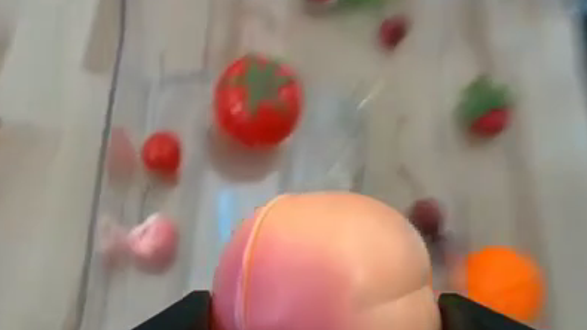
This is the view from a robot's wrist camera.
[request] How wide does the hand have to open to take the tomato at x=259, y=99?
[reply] 2.0 in
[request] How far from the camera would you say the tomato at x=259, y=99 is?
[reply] 10.8 in
